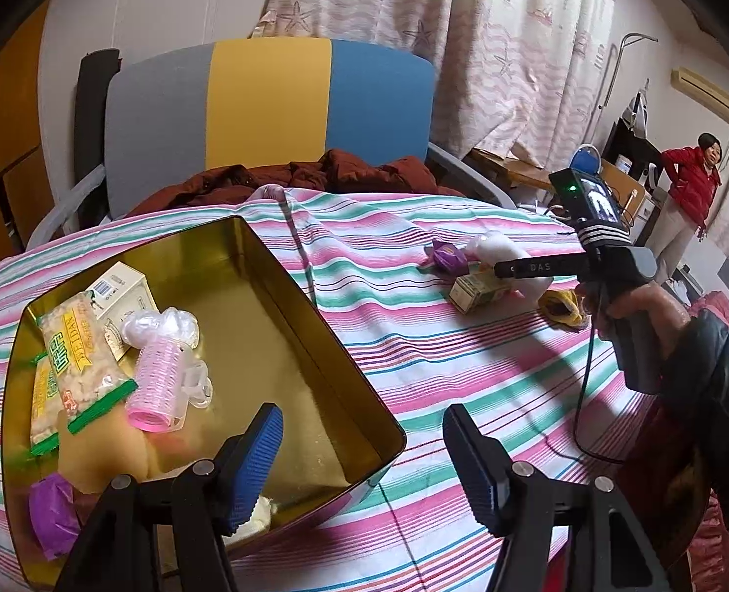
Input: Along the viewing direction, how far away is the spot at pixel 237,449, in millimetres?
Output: Maybe 80 millimetres.
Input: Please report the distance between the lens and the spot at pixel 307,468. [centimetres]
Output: It's about 17.2 centimetres away.
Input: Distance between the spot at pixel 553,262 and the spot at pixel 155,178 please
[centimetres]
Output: About 104.4 centimetres.
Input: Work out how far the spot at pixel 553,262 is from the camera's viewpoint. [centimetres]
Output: Maybe 22.8 centimetres.
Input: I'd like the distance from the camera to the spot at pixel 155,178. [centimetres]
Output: 74.8 centimetres from the camera.
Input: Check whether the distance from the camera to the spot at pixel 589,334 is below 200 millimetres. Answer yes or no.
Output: no
